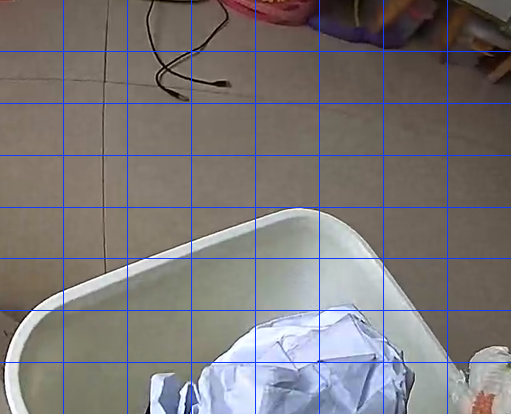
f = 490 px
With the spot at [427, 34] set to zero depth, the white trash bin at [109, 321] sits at -0.999m.
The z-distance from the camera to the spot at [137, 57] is 0.776m.
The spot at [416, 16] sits 1.121m from the camera.
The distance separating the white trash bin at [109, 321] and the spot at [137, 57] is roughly 0.641m.
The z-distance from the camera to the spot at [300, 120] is 0.813m.
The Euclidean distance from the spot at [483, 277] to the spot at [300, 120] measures 0.404m.
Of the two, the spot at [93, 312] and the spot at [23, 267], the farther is the spot at [23, 267].
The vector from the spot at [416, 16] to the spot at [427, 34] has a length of 0.126m.
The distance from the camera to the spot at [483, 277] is 0.748m.
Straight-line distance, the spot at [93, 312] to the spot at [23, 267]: 0.324m.
